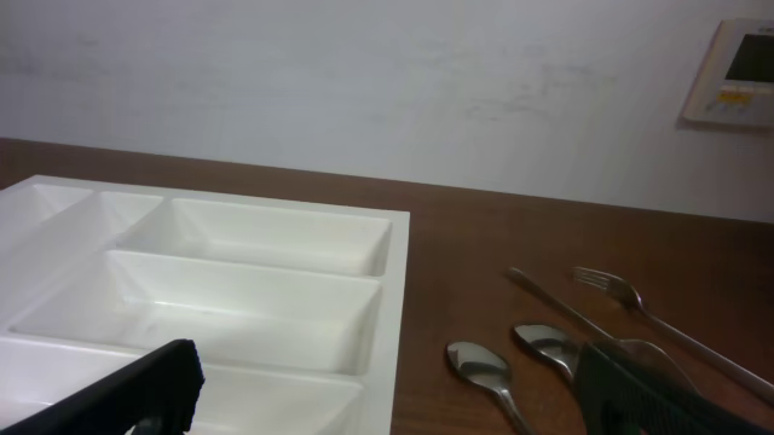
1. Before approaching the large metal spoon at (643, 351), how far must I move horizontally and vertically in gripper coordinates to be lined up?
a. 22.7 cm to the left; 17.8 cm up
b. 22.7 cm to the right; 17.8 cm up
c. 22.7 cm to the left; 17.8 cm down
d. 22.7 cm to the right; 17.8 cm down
d
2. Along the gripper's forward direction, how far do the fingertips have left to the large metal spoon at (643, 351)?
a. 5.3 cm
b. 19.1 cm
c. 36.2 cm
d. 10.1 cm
b
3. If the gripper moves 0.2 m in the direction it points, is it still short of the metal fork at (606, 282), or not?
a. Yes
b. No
a
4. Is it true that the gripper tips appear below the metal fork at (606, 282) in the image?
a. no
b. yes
b
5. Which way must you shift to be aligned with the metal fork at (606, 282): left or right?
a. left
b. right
b
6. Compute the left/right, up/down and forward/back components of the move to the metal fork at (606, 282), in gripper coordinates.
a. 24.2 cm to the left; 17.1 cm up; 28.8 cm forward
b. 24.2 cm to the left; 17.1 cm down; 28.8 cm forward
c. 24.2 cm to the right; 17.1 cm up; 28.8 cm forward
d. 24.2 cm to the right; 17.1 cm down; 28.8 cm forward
d
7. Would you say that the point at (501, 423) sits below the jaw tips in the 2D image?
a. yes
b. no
a
